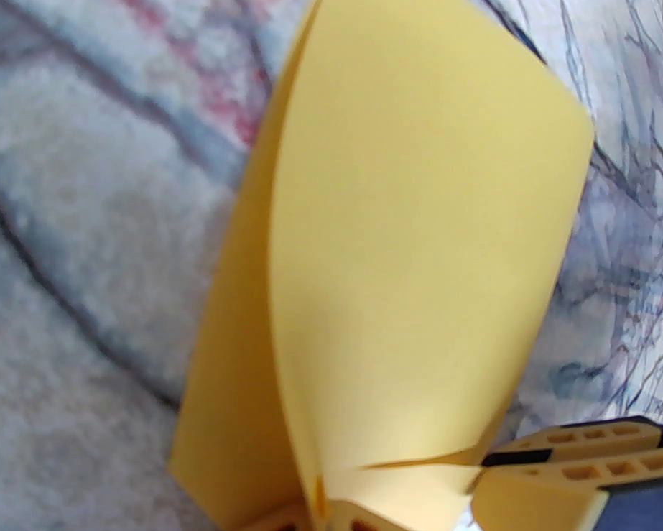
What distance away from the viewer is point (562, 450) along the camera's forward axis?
11.6 cm

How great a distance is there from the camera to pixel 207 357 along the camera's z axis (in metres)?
0.070

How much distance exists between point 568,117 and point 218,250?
0.359ft

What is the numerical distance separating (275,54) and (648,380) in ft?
1.129

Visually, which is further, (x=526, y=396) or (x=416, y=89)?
(x=526, y=396)

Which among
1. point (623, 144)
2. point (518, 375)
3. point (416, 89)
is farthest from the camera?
point (623, 144)

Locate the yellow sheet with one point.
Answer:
[407,218]

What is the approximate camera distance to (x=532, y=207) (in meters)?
0.115

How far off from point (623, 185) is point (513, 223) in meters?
0.094

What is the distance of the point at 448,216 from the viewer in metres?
0.095

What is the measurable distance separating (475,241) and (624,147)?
0.370 ft

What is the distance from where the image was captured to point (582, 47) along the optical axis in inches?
4.99

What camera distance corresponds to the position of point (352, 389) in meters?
0.089

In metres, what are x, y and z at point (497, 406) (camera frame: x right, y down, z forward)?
(0.047, 0.039, 0.125)

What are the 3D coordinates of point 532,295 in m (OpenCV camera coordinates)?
(0.055, 0.008, 0.123)

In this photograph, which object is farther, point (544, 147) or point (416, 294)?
point (544, 147)

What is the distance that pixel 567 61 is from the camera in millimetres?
121

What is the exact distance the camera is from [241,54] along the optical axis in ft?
0.208
